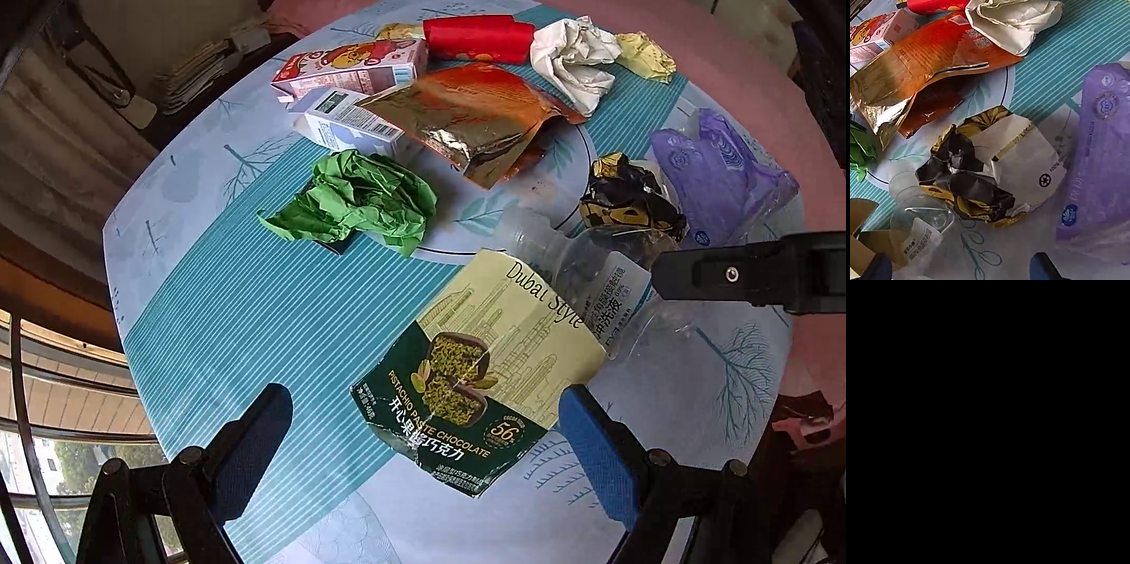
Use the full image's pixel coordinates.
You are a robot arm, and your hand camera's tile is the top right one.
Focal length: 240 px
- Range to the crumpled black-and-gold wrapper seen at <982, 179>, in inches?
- roughly 4.7 in
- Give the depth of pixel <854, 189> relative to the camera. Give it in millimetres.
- roughly 223 mm
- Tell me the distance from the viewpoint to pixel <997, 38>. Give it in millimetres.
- roughly 192 mm
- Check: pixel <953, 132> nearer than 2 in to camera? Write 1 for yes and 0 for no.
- 0
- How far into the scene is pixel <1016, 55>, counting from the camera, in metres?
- roughly 0.190 m
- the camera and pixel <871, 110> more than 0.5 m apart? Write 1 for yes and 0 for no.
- 0
